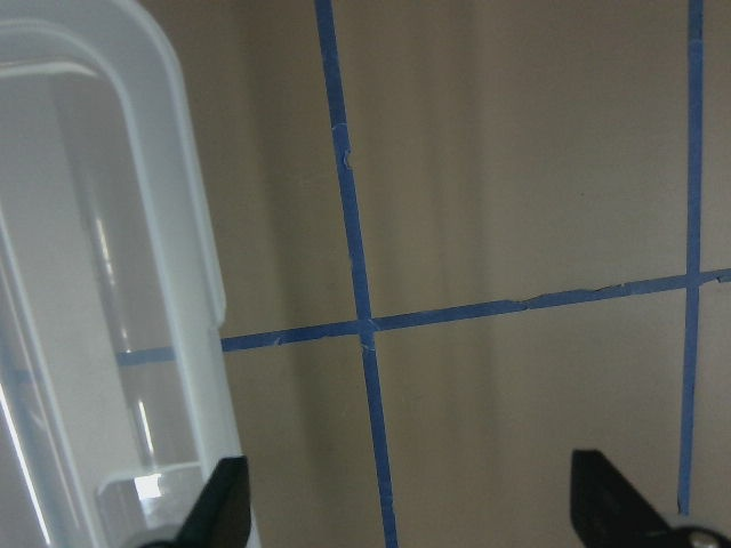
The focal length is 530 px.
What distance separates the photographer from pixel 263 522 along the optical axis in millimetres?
401

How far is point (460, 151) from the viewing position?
34.5cm

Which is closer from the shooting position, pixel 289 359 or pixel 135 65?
pixel 135 65

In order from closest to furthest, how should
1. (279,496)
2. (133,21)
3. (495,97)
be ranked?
(133,21) → (495,97) → (279,496)

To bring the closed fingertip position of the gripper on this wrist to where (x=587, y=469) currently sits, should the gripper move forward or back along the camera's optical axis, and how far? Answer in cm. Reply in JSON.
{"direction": "back", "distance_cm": 2.4}

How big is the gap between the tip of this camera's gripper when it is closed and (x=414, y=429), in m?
0.24

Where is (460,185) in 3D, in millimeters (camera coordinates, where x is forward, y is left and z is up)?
(351, -59, 56)

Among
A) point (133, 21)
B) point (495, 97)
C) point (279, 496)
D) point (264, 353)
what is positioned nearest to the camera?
point (133, 21)

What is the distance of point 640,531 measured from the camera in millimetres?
110

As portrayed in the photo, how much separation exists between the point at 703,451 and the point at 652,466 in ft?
0.14

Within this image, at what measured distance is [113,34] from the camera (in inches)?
6.87

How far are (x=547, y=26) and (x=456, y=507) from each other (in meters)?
0.35

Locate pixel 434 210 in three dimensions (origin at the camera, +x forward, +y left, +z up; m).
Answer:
(0.354, -0.042, 0.040)

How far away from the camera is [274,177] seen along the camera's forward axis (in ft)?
1.12

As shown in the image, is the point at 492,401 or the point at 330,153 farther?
the point at 492,401

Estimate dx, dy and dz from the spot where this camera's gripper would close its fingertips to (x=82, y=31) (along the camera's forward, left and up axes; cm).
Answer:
(4.8, 12.5, 15.5)

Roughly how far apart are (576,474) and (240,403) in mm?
279

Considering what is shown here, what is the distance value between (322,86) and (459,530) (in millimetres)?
347

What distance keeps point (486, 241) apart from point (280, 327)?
153 mm

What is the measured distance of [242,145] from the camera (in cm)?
33.4

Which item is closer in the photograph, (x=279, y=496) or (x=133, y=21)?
(x=133, y=21)

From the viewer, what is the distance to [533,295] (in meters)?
0.37

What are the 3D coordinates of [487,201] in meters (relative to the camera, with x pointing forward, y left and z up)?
(0.355, -0.077, 0.046)

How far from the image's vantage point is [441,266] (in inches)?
14.31

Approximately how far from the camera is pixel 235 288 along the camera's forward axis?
35.6 centimetres

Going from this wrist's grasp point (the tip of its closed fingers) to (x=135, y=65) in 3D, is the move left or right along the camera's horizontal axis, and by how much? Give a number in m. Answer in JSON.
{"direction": "left", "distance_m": 0.085}

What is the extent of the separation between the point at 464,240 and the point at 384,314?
0.247 feet
